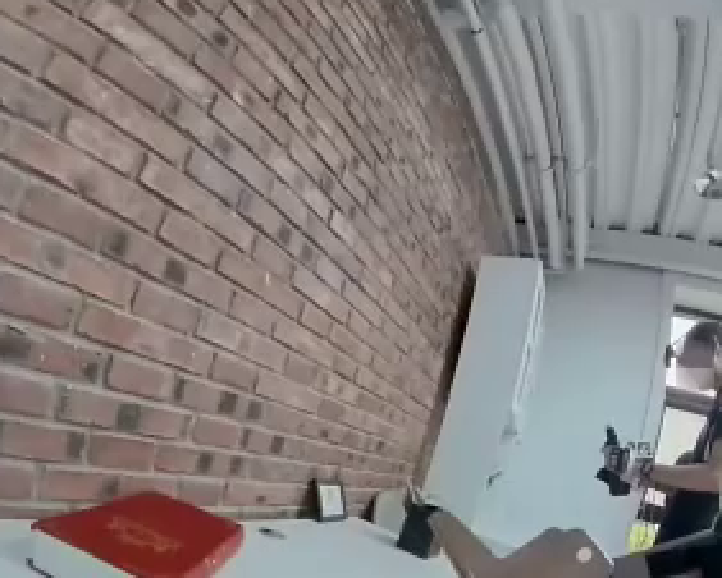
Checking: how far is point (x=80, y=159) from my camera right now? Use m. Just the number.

0.444

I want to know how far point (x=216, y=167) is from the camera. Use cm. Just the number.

64.1

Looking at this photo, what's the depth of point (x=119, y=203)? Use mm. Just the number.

490

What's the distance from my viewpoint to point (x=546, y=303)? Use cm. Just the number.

286.4

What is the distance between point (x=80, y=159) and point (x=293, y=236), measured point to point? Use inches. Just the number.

17.0

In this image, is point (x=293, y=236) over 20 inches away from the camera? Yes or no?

yes

